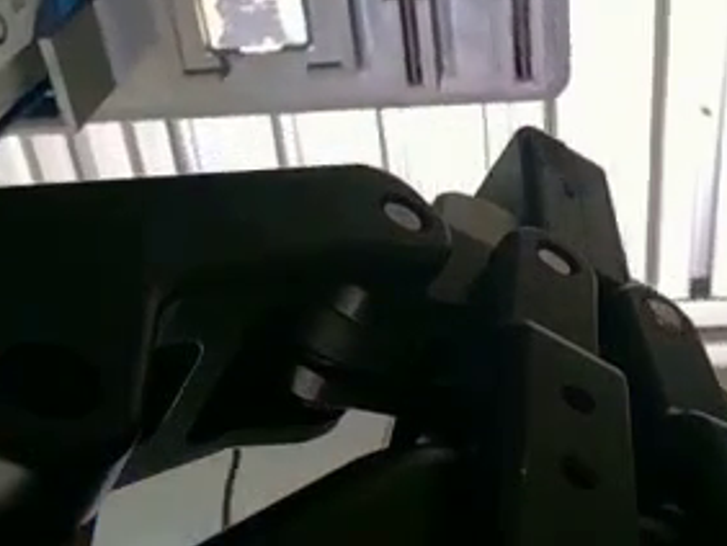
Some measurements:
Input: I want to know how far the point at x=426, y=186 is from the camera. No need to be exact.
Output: It's 15 in away.
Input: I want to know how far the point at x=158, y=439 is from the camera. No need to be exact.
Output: It's 4 in away.
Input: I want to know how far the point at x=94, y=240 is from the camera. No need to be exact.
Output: It's 4 in away.
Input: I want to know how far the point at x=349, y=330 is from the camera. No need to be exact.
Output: It's 4 in away.
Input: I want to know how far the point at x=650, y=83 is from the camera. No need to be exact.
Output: It's 14 in away.
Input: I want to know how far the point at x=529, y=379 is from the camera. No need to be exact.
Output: It's 4 in away.
